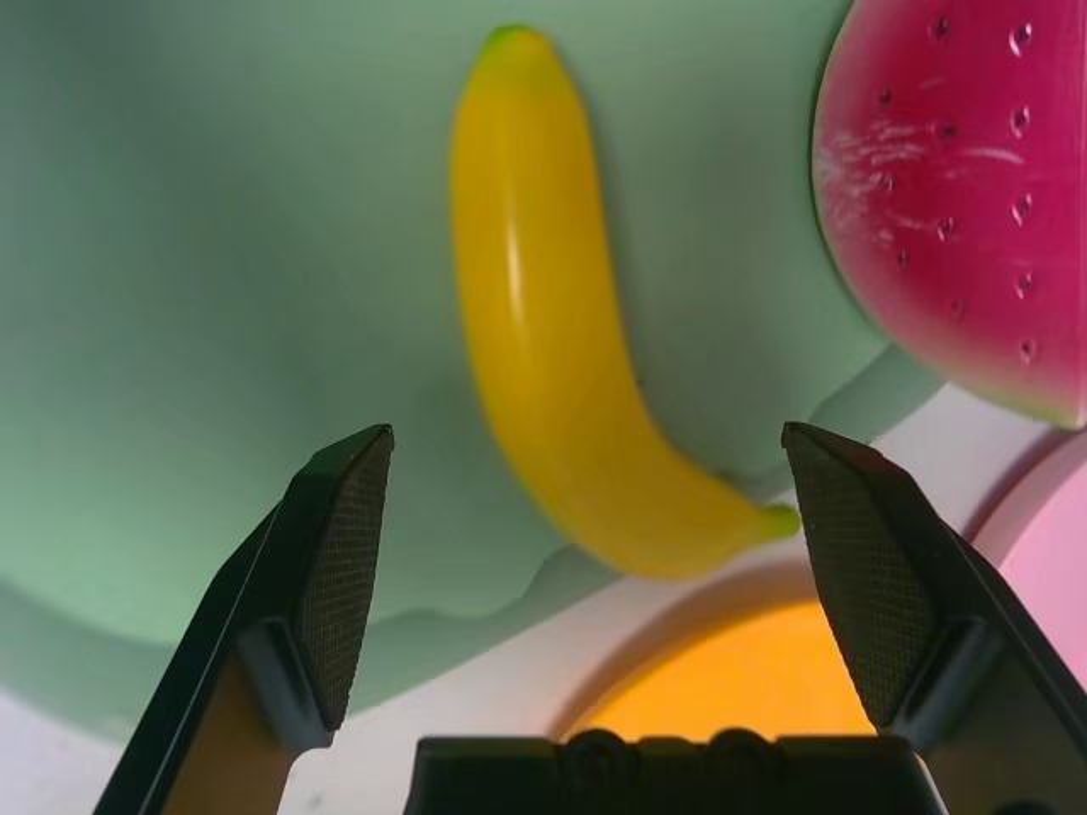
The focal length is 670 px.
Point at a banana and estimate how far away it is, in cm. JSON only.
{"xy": [554, 342], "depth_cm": 15.4}
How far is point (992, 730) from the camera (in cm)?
7.5
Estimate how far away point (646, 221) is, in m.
0.17
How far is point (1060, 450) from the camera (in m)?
0.24
